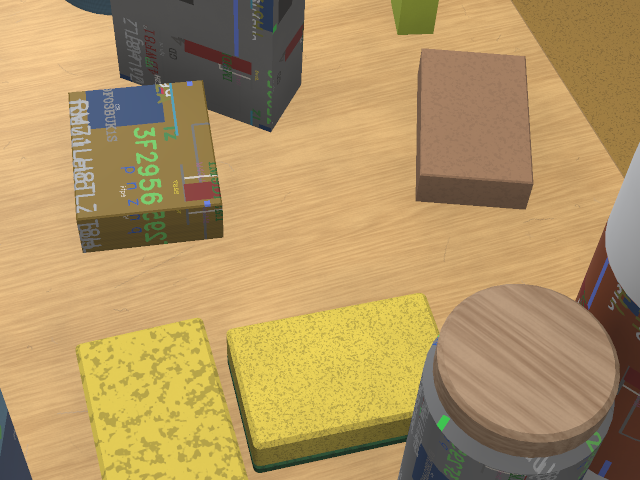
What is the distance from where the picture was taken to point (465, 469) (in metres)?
0.399

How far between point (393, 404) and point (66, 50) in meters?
0.296

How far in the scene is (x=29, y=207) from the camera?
597 millimetres

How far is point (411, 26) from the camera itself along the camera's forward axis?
2.228ft

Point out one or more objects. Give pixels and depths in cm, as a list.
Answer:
- box (473, 129): 61.3 cm
- sponge (330, 379): 51.6 cm

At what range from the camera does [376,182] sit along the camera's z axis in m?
0.618

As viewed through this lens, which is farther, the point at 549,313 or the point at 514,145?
the point at 514,145

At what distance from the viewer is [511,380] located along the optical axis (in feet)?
1.267

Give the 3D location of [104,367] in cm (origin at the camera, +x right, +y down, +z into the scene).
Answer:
(-9.4, 5.6, 51.0)

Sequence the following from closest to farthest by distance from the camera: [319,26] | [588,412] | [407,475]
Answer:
1. [588,412]
2. [407,475]
3. [319,26]

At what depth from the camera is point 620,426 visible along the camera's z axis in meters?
0.446

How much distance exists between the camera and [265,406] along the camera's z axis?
506 millimetres

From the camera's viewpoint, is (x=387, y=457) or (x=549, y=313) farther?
(x=387, y=457)

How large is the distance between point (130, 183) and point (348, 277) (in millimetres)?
117

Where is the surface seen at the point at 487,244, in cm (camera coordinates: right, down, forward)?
(8.5, 0.2, 59.7)

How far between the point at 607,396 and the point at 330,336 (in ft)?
0.559

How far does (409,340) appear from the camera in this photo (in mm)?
530

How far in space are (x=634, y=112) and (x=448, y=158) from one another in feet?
3.284
